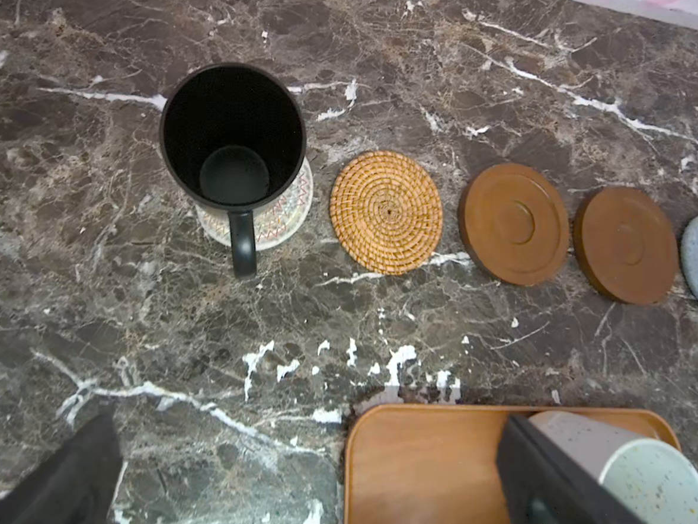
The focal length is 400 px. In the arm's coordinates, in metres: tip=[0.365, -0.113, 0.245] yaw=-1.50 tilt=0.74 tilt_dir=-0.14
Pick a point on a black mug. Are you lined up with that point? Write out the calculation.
Black mug: pixel (231, 132)
Going straight down, the gripper lands at: (246, 357)
Offset right in the image ≈ -0.019 m
Offset up in the image ≈ 0.164 m
Image right, in the arm's axes = (cos(yaw), sin(yaw)) = (cos(-1.50), sin(-1.50)) = (0.071, -0.997)
Image up, in the arm's axes = (-sin(yaw), cos(yaw)) = (0.997, 0.071)
Move = offset right × image right + offset up × image up = -0.019 × (0.071, -0.997) + 0.164 × (0.997, 0.071) = (0.162, 0.031) m
Target = tip + move = (0.365, -0.113) + (0.162, 0.031) = (0.527, -0.082) m
Length of the move = √(0.162² + 0.031²) = 0.165 m
Lined up (within 0.02 m)? 0.165 ≥ 0.02, so no
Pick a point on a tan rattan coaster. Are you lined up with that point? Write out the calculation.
Tan rattan coaster: pixel (385, 206)
Going straight down, the gripper lands at: (246, 357)
Offset right in the image ≈ 0.120 m
Offset up in the image ≈ 0.119 m
Image right, in the arm's axes = (cos(yaw), sin(yaw)) = (cos(-1.50), sin(-1.50)) = (0.071, -0.997)
Image up, in the arm's axes = (-sin(yaw), cos(yaw)) = (0.997, 0.071)
Move = offset right × image right + offset up × image up = 0.120 × (0.071, -0.997) + 0.119 × (0.997, 0.071) = (0.127, -0.111) m
Target = tip + move = (0.365, -0.113) + (0.127, -0.111) = (0.492, -0.224) m
Length of the move = √(0.127² + (-0.111)²) = 0.169 m
Lined up (within 0.02 m)? 0.169 ≥ 0.02, so no
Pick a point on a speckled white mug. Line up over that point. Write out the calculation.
Speckled white mug: pixel (646, 473)
Going straight down, the gripper lands at: (246, 357)
Offset right in the image ≈ 0.274 m
Offset up in the image ≈ -0.073 m
Image right, in the arm's axes = (cos(yaw), sin(yaw)) = (cos(-1.50), sin(-1.50)) = (0.071, -0.997)
Image up, in the arm's axes = (-sin(yaw), cos(yaw)) = (0.997, 0.071)
Move = offset right × image right + offset up × image up = 0.274 × (0.071, -0.997) + (-0.073) × (0.997, 0.071) = (-0.053, -0.278) m
Target = tip + move = (0.365, -0.113) + (-0.053, -0.278) = (0.312, -0.391) m
Length of the move = √((-0.053)² + (-0.278)²) = 0.283 m
Lined up to begin with (within 0.02 m)? 0.283 ≥ 0.02, so no
